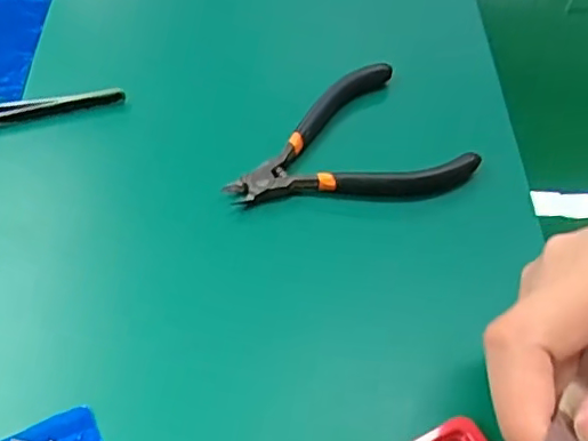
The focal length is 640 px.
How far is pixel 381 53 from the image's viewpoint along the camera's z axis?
613 mm

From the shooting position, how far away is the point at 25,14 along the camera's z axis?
374mm

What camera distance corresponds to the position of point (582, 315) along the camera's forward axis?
0.168m

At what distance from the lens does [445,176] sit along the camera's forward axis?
302mm

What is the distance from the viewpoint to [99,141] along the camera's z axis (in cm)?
32.7

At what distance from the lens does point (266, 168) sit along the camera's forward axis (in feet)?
0.976

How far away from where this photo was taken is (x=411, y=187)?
0.300 meters

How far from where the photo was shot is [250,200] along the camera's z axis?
0.291 m
